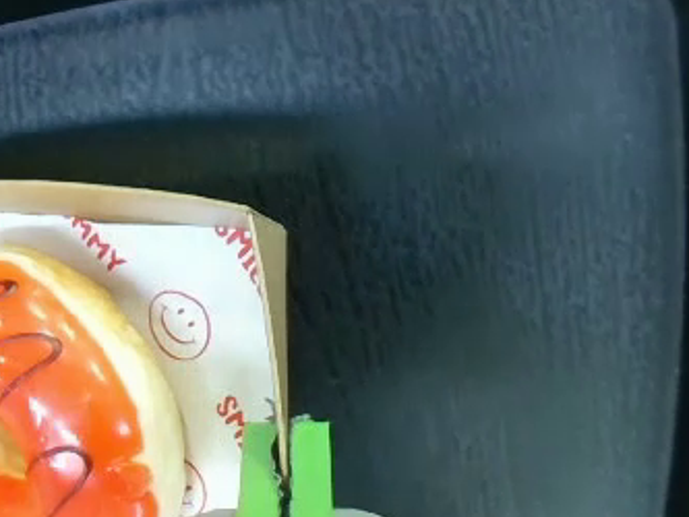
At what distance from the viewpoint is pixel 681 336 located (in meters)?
0.214

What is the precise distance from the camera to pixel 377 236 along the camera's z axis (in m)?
0.207

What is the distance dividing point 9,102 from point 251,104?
71mm

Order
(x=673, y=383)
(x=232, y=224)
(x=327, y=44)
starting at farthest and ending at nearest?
(x=673, y=383), (x=327, y=44), (x=232, y=224)

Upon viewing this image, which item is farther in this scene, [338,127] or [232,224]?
[338,127]

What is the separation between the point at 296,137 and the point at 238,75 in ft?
0.075

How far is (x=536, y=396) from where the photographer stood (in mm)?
220

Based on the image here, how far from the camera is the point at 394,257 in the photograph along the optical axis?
208mm

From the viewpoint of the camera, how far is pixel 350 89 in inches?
7.70

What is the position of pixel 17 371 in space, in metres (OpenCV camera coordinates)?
(-0.071, 0.025, 0.151)

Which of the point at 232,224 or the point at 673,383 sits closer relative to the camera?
the point at 232,224

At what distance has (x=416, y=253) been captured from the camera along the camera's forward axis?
0.682ft

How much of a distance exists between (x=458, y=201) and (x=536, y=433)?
77 millimetres

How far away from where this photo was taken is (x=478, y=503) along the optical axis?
0.230m

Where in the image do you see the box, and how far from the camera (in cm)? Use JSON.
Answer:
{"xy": [253, 294], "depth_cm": 15.8}

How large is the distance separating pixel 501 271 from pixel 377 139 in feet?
0.168

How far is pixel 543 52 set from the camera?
0.632ft

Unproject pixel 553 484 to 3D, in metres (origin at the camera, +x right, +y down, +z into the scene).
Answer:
(0.068, 0.072, 0.228)
